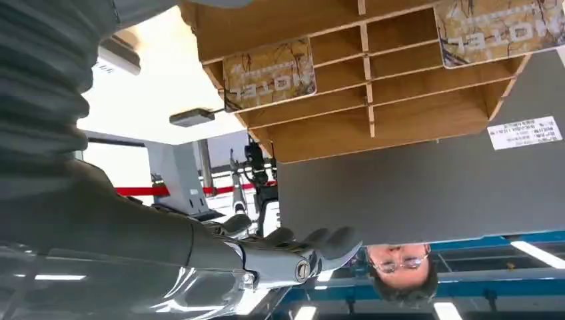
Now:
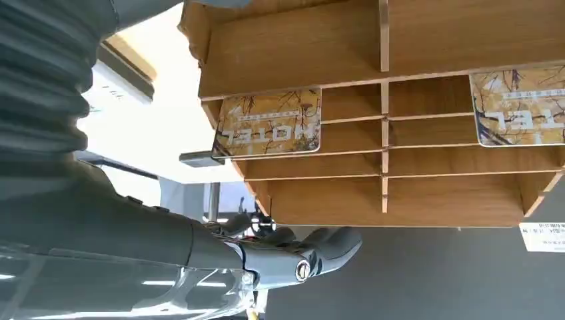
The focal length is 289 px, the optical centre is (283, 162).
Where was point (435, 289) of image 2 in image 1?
[421, 194]
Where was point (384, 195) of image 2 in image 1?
[371, 122]
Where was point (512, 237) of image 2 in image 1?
[481, 139]
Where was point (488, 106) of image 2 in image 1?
[449, 33]
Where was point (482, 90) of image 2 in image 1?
[445, 19]
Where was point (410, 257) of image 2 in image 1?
[398, 173]
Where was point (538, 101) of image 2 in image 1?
[489, 22]
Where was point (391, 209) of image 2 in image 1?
[378, 133]
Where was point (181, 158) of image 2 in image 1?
[171, 120]
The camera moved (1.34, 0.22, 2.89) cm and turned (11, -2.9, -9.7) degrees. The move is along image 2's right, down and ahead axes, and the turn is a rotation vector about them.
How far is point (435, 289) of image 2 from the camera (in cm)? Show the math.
In image 1: (421, 194)
Lens distortion: small
Corrected for the turn = (421, 194) rotated by (-11, 2.9, 9.7) degrees = (434, 280)
Shift in y = 280 - 289 = -9 px, too small to triangulate
Estimated depth: about 28.9 cm
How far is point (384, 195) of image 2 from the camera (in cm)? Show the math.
In image 1: (371, 122)
Lens distortion: small
Corrected for the turn = (371, 122) rotated by (-11, 2.9, 9.7) degrees = (388, 194)
Shift in x = 388 - 384 = 4 px, too small to triangulate
Estimated depth: about 21.1 cm
